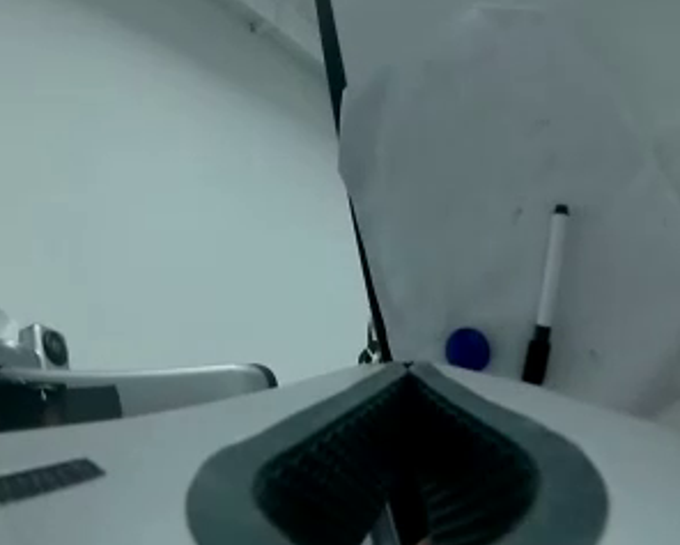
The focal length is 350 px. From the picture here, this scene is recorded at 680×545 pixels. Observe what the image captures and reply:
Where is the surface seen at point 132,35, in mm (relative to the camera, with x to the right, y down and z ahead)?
(-1154, -1158, 1463)

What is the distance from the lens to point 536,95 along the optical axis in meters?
0.190

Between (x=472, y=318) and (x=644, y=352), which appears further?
(x=472, y=318)

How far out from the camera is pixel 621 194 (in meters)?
0.160

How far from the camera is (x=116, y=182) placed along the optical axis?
1.394m

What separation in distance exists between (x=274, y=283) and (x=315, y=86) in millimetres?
1796

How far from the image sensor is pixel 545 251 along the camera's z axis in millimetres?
189

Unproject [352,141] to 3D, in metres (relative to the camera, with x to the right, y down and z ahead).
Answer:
(0.008, -0.106, 0.270)

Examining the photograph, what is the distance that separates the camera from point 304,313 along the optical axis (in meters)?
2.146

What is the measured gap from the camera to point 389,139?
258 mm

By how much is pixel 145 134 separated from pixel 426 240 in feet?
5.720

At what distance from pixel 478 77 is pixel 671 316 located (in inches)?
8.17

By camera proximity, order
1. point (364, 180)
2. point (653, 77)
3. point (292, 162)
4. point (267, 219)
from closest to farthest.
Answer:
point (653, 77), point (364, 180), point (267, 219), point (292, 162)

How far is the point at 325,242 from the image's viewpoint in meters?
2.439

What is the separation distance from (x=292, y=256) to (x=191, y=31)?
154.1 centimetres

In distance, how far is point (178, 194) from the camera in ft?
5.357

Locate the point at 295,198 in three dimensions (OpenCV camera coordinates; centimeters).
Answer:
(-30.6, -48.0, 229.4)

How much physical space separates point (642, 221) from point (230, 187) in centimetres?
196.5

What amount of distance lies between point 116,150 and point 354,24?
1527 millimetres

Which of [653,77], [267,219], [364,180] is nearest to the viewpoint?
[653,77]

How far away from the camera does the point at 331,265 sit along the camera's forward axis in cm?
244.8

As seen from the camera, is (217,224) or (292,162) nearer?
(217,224)

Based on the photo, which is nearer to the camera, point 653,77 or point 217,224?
point 653,77
